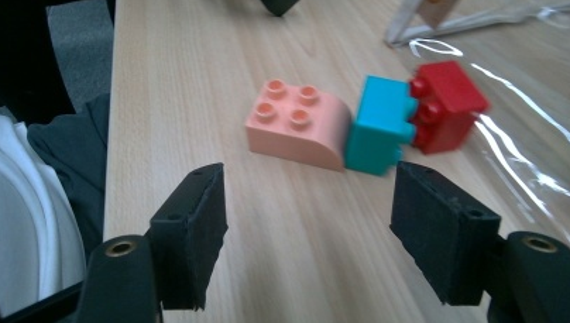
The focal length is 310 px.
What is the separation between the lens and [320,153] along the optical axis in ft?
0.460

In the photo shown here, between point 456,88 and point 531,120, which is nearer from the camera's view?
point 456,88

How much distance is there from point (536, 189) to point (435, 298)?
0.076 meters

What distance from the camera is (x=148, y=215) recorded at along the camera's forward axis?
13.6 cm

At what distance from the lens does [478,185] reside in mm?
143

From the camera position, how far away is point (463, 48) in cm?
20.0

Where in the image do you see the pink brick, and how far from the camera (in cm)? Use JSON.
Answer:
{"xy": [296, 123], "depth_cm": 13.4}

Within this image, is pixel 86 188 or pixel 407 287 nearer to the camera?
pixel 407 287

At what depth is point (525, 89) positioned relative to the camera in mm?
178

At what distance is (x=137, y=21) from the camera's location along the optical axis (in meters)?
0.224

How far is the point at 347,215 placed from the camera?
0.444 ft

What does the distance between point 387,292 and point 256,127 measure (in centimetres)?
8.7

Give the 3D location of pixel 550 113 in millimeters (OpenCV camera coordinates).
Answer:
(145, -26, 167)

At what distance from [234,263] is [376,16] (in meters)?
0.199

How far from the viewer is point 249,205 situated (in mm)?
139

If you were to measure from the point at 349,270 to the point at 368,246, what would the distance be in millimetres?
13

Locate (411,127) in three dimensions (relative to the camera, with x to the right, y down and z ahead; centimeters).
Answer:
(5.0, -1.4, 12.2)

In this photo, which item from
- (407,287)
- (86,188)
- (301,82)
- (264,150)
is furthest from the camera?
(86,188)
